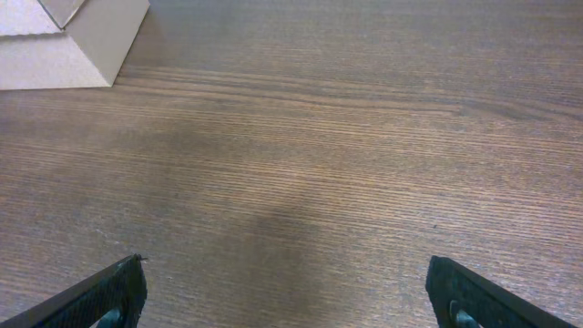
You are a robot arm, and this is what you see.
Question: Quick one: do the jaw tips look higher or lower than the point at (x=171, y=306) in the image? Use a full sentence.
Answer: In the image, the jaw tips appear higher than the point at (x=171, y=306).

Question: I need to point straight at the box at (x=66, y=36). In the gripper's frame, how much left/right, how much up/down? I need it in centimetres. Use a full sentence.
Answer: To center the box at (x=66, y=36) on the tool axis, the gripper moves 17.7 cm to the left and 6.6 cm up.

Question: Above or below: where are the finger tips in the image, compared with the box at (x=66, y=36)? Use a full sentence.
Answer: In the image, the finger tips are below the box at (x=66, y=36).

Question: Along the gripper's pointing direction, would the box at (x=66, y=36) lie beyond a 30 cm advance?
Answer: Nope

